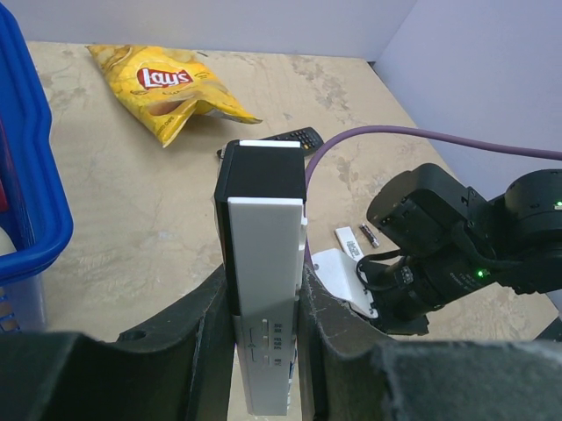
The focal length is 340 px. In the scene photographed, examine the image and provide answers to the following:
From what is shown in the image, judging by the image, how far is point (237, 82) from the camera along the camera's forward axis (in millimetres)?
622

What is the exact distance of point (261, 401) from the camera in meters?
0.166

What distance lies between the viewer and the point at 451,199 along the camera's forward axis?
26.2cm

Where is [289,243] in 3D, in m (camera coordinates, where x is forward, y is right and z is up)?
(0.090, 0.001, -0.008)

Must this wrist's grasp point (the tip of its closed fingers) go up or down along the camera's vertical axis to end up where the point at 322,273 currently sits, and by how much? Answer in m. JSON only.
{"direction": "down", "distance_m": 0.030}

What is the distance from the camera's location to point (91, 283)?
1.154ft

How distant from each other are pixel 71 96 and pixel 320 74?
1.594 feet

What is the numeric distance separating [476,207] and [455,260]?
4.7 cm

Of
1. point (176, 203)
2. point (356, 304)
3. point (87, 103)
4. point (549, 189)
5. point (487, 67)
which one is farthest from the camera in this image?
point (487, 67)

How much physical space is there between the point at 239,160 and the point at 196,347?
47mm

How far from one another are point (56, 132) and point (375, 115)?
23.08 inches

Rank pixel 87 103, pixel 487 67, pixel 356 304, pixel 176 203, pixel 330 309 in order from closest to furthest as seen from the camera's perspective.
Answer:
pixel 330 309
pixel 356 304
pixel 176 203
pixel 87 103
pixel 487 67

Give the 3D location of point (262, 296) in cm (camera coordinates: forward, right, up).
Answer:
(10.7, -0.8, -2.6)

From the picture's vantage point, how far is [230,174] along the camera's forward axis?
0.287ft

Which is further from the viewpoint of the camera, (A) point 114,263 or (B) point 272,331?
(A) point 114,263

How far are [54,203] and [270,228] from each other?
0.487 feet

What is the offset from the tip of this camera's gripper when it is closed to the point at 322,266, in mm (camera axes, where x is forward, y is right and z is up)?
(165, 41, -24)

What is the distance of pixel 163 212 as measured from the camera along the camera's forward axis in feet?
1.400

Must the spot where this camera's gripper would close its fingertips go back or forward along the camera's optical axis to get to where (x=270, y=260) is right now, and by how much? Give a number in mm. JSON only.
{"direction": "back", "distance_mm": 53}

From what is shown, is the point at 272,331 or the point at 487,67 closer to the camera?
the point at 272,331

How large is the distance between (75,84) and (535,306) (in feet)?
2.744

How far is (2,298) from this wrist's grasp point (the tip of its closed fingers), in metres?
0.169

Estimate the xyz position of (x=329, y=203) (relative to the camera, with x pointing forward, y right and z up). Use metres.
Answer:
(0.546, 0.069, 0.016)

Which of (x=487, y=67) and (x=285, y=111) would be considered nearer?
(x=285, y=111)

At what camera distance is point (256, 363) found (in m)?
0.138

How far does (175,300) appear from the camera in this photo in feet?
1.233

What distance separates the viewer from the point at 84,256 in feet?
1.191
